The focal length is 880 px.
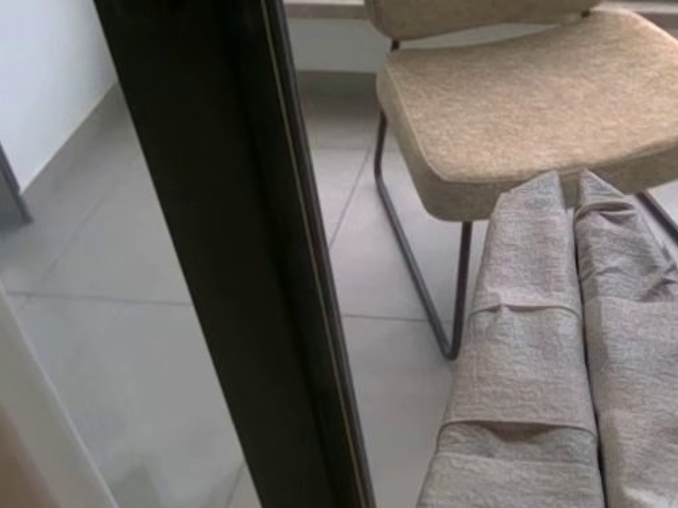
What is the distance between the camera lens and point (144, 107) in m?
0.612

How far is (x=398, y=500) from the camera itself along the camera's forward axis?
142.3 cm

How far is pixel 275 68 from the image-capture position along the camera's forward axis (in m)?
0.619

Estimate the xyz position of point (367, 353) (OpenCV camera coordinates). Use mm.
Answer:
(59, 191, 1683)

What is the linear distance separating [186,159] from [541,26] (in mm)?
1340

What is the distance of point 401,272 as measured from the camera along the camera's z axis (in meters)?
1.843

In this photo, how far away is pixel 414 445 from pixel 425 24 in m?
0.821

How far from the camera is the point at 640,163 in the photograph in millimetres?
1405

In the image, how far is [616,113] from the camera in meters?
1.494

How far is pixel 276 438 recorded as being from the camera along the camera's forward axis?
0.816 meters

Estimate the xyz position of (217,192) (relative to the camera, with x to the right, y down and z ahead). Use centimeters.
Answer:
(-8.2, -4.3, 64.7)

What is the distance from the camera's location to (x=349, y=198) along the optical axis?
6.712 ft

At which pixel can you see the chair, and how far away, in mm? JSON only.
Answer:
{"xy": [545, 28], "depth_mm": 1788}

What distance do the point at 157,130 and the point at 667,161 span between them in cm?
103.8

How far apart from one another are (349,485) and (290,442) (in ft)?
0.294

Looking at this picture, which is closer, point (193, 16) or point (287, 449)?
point (193, 16)
